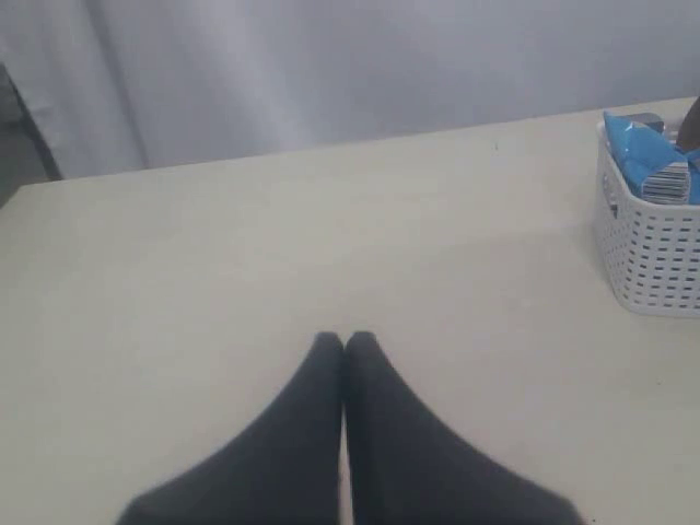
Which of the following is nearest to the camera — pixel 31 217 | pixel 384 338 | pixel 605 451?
pixel 605 451

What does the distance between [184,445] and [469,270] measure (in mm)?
254

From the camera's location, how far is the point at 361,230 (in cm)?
52.1

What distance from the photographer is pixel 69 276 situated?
1.659 feet

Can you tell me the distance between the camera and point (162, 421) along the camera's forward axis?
0.352 m

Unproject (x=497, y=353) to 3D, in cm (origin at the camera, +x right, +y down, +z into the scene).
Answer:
(10.2, 7.9, 37.0)

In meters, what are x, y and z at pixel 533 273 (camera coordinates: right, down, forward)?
(0.150, 0.029, 0.438)

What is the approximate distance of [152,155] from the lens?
727mm

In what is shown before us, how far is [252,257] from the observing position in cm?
50.1

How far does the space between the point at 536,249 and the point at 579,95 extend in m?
0.398

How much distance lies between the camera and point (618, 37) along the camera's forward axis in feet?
2.372

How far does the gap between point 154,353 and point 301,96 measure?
1.360ft

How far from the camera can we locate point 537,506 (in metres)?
0.055

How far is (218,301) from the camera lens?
451mm

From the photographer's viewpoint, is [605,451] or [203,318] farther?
[203,318]

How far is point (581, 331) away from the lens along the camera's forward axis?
379mm

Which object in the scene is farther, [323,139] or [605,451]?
[323,139]

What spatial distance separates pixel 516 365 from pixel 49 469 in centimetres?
29.9

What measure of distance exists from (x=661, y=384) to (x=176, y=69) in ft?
1.980

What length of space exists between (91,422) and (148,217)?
0.909ft

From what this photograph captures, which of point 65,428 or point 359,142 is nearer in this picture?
point 65,428

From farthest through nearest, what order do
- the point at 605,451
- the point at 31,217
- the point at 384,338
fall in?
the point at 31,217 → the point at 384,338 → the point at 605,451

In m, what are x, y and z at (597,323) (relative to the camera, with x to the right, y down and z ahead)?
(0.177, 0.060, 0.385)
